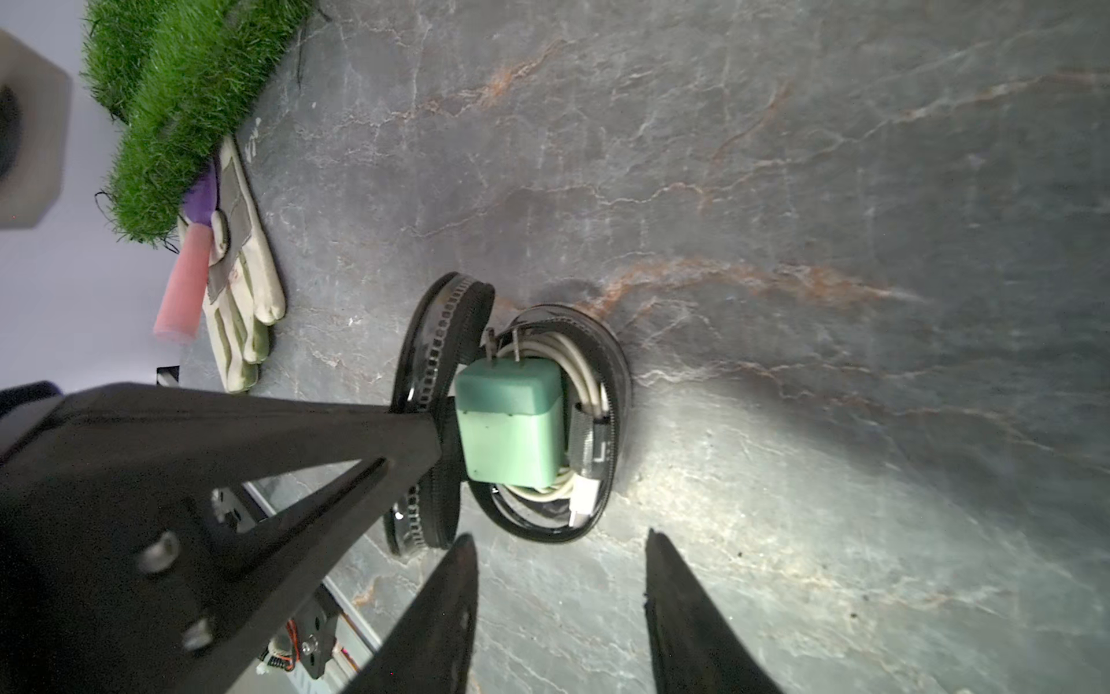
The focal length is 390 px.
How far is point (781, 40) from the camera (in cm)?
12.9
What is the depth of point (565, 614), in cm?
19.1
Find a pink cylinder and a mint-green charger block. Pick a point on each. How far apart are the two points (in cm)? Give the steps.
Pink cylinder: at (179, 314), depth ~ 31.5 cm
Mint-green charger block: at (506, 394), depth ~ 12.8 cm
Difference across the image ~ 29.2 cm
Depth difference = 31.5 - 12.8 = 18.7 cm
Distance = sqrt(difference across the image**2 + depth difference**2) = sqrt(29.2**2 + 18.7**2) = 34.7 cm
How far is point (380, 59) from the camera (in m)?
0.233
